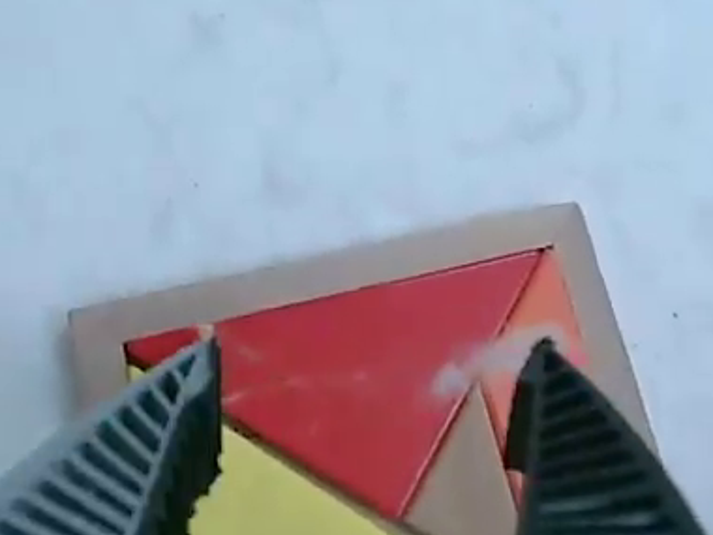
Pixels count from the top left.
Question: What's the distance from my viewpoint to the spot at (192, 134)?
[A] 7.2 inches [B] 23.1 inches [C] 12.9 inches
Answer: A

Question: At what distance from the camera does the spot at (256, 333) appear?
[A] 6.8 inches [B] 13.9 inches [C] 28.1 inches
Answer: A

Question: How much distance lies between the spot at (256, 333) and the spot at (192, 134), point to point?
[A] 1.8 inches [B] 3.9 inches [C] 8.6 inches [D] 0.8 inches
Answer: A

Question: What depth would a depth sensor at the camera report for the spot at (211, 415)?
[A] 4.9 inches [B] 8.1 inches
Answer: A

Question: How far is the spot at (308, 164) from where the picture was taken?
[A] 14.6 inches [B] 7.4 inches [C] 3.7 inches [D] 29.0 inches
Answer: B

